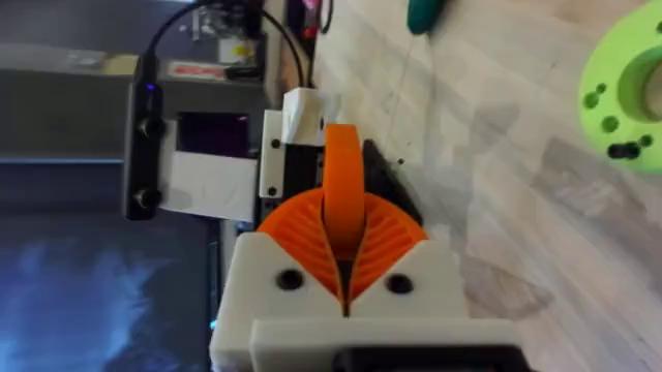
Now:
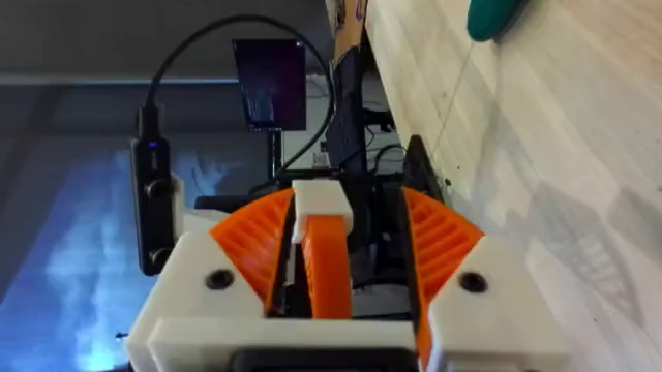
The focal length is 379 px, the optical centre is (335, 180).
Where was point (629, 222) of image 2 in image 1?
[538, 101]
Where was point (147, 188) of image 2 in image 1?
[141, 127]
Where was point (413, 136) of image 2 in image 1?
[366, 140]
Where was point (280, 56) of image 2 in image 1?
[225, 129]
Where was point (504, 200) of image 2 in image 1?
[449, 145]
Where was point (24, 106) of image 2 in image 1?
out of view
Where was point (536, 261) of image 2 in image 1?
[481, 175]
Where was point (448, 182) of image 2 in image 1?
[401, 161]
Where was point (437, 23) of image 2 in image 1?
[379, 44]
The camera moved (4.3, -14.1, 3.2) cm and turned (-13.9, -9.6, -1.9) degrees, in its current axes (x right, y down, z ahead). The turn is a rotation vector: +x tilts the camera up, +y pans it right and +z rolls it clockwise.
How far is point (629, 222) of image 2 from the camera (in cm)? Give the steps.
Match in image 1: (538, 101)
Lens distortion: small
Without the rotation = (538, 101) rotated by (13.9, 9.6, 1.9) degrees = (658, -10)
Disparity in y = -10 − 222 = -232 px
Pixels from centre = -10 − 180 = -190 px
Depth = (focal length × move down − pixels from centre × move ahead) / disparity = (379 × (-14.1) − (-190) × 3.2) / (-232) = (-5343.9 − (-608)) / (-232) = -4735.9 / (-232) = 20.4 cm
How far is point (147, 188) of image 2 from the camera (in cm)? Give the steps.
Match in image 1: (141, 127)
Lens distortion: small
Without the rotation = (141, 127) rotated by (13.9, 9.6, 1.9) degrees = (209, 30)
Disparity in y = 30 − 188 = -158 px
Pixels from centre = 30 − 180 = -150 px
Depth = (focal length × move down − pixels from centre × move ahead) / disparity = (379 × (-14.1) − (-150) × 3.2) / (-158) = (-5343.9 − (-480)) / (-158) = -4863.9 / (-158) = 30.8 cm
